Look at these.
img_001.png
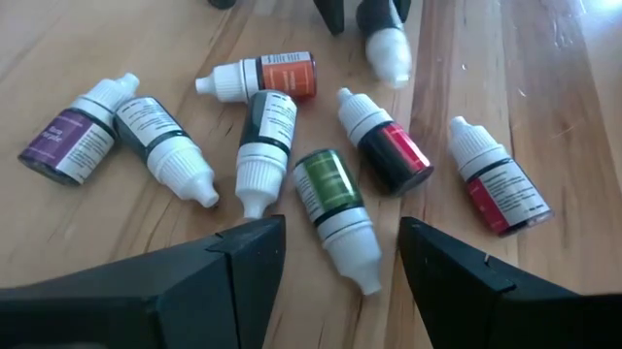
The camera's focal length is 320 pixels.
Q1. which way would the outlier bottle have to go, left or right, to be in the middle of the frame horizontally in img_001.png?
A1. left

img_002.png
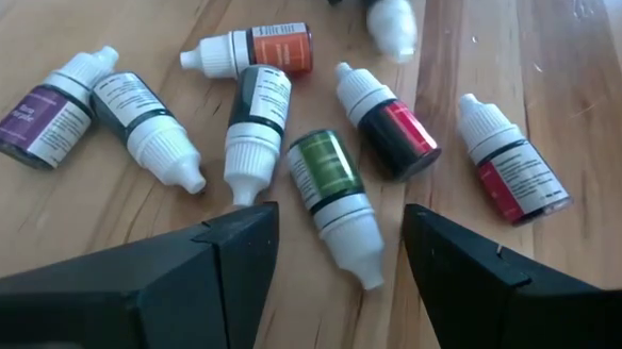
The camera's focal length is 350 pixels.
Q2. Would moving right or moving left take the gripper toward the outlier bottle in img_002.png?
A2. right

